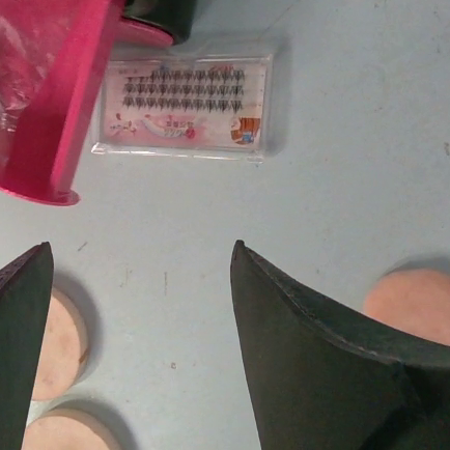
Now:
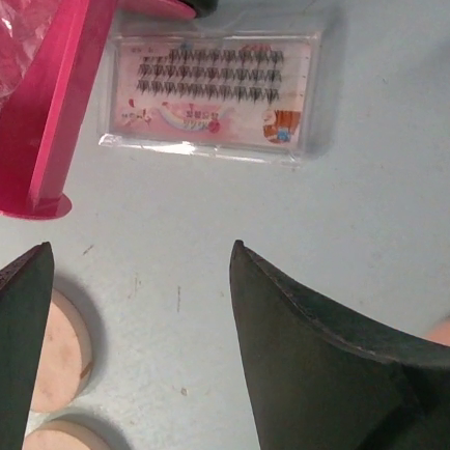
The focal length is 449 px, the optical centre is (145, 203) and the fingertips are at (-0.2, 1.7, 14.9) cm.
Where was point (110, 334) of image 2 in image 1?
[105, 321]
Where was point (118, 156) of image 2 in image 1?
[109, 161]
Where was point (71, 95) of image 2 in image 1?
[83, 104]
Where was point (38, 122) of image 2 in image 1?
[52, 128]
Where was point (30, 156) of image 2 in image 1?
[44, 156]
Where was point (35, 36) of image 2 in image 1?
[47, 59]
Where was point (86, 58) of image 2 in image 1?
[94, 75]
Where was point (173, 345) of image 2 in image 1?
[162, 325]
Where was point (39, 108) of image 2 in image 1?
[52, 117]
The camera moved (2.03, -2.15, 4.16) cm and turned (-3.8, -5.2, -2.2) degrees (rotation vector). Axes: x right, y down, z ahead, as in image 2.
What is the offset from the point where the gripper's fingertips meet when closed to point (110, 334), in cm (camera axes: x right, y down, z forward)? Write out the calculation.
In image 1: (105, 321)
Lens distortion: small
Corrected for the turn = (105, 321) rotated by (3.8, 5.2, 2.2) degrees = (142, 288)
Disparity in y = 288 - 334 = -46 px
Pixels from centre = 288 - 203 = 85 px
Depth = (focal length × move down - pixels from centre × move ahead) / disparity = (449 × (-2.15) - 85 × 4.16) / (-46) = (-965.35 - 353.6) / (-46) = -1318.95 / (-46) = 28.7 cm
Right of the camera = (x - centre x) × depth / focal length = (110 - 145) × 28.7 / 449 = -2.2 cm
Down from the camera = (y - centre y) × depth / focal length = (334 - 203) × 28.7 / 449 = 8.4 cm
Offset = (right, down, depth) - fingertips = (-2.2, 8.4, 28.7) - (-0.2, 1.7, 14.9) = (-2.0, 6.7, 13.8) cm
Between the fingers? no
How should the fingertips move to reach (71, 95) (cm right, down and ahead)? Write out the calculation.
In image 1: (83, 104)
Lens distortion: small
Corrected for the turn = (83, 104) rotated by (3.8, 5.2, 2.2) degrees = (128, 72)
Disparity in x = 128 - 71 = 57 px
Pixels from centre = 128 - 145 = -17 px
Depth = (focal length × move right - pixels from centre × move ahead) / disparity = (449 × 2.03 - (-17) × 4.16) / 57 = (911.47 - (-70.72)) / 57 = 982.19 / 57 = 17.2 cm
Right of the camera = (x - centre x) × depth / focal length = (71 - 145) × 17.2 / 449 = -2.8 cm
Down from the camera = (y - centre y) × depth / focal length = (95 - 203) × 17.2 / 449 = -4.1 cm
Offset = (right, down, depth) - fingertips = (-2.8, -4.1, 17.2) - (-0.2, 1.7, 14.9) = (-2.6, -5.8, 2.3) cm
Between the fingers? no
